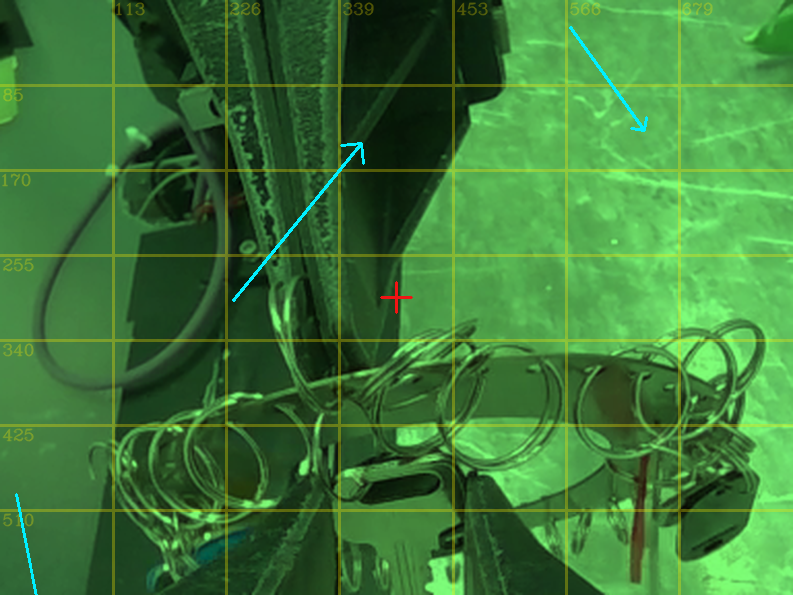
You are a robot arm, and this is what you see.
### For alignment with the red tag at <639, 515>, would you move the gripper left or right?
Right

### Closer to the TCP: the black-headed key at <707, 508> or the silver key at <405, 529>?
The silver key

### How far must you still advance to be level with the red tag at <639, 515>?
1.8 centimetres

